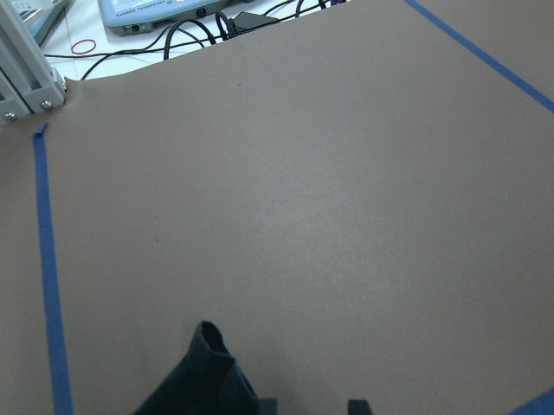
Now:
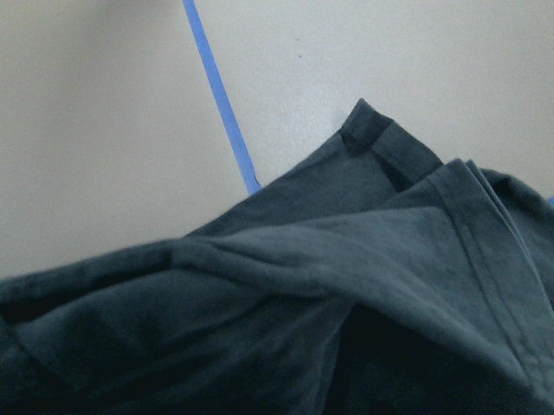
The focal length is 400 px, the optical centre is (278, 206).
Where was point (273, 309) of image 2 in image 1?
out of view
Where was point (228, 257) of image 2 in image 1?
out of view
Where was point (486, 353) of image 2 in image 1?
out of view
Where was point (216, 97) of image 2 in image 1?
[50, 306]
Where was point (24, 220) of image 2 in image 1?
out of view
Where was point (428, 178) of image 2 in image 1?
out of view
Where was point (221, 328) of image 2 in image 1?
out of view
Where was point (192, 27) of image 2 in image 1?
[41, 207]
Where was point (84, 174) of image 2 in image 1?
out of view
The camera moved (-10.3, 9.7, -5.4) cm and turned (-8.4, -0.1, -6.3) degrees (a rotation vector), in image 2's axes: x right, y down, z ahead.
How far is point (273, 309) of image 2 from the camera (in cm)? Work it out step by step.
Same point in image 1: out of view, so can't triangulate
Depth by eye ≈ 17.3 cm
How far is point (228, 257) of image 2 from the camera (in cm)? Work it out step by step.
Same point in image 1: out of view, so can't triangulate
Depth by eye ≈ 16.3 cm
